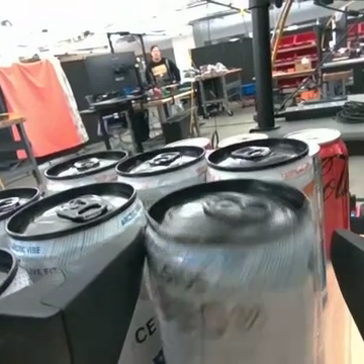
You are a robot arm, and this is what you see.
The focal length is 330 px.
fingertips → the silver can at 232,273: 2.4 centimetres
